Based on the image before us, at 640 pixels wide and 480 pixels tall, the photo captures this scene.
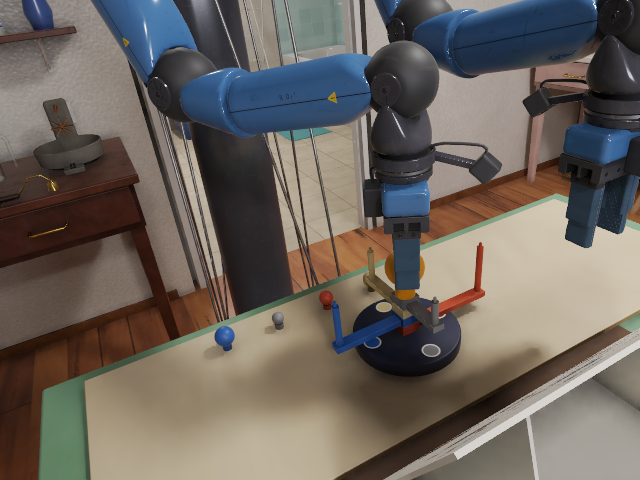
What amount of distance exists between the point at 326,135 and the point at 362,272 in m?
3.561

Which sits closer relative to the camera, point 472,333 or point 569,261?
point 472,333

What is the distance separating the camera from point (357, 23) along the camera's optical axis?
2.071 m

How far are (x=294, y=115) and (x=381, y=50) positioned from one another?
119 millimetres

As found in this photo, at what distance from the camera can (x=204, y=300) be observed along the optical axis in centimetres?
216.7

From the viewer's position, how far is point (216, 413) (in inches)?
21.88

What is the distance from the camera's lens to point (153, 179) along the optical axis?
1939 millimetres

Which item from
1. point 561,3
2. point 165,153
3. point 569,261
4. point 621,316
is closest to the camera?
point 561,3

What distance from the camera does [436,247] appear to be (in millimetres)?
827

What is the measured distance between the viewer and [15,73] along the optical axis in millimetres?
1587

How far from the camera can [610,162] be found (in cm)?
45.5

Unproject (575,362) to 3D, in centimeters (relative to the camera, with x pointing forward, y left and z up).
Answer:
(57.6, -31.8, -15.2)

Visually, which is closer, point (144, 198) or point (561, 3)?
point (561, 3)

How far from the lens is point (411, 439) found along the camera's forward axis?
503 mm

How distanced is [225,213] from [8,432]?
1256 mm

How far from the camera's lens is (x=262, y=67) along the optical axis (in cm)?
514.6

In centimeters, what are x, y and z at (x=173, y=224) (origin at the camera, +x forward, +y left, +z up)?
(205.7, 65.1, 6.9)

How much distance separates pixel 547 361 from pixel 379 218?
203.1 centimetres

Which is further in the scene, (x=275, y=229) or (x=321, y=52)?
(x=321, y=52)

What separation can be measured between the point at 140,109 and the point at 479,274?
5.209ft

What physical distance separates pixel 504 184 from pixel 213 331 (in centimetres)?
262.7

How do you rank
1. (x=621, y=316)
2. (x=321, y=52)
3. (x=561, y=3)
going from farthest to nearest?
(x=321, y=52) > (x=621, y=316) > (x=561, y=3)

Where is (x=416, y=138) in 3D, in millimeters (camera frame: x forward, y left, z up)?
(467, -97, 102)
